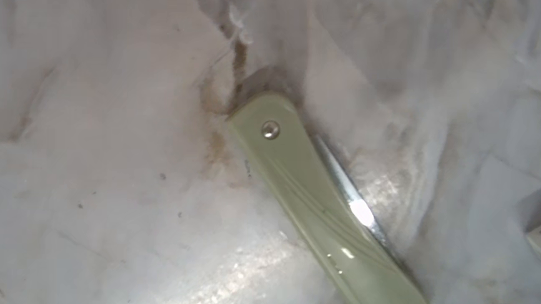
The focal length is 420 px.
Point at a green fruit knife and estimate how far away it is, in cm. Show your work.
Pixel: (295, 164)
Endpoints: (305, 240), (363, 200)
Size in the image = sqrt((363 - 305)^2 + (240 - 200)^2) = 70 px
Actual size: about 2.3 cm
Distance = focal length * actual size / size in the image = 420 * 2.3 / 70 = 13.8 cm
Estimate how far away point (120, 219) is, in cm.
15.8
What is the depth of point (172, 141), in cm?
14.8
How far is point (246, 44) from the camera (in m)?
0.137
